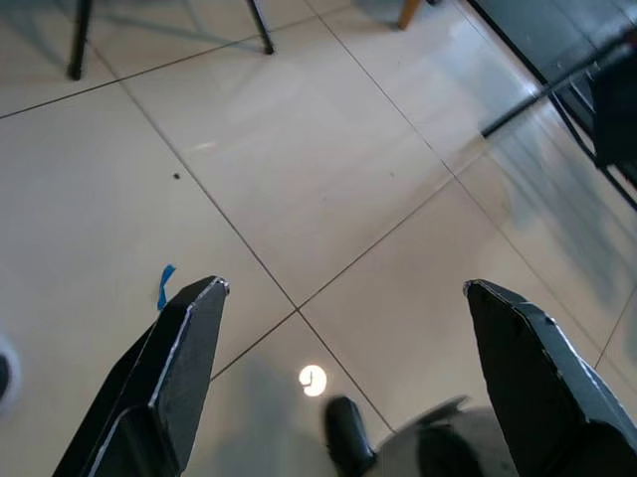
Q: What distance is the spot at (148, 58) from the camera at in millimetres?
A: 950
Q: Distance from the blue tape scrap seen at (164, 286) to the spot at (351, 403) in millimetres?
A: 419
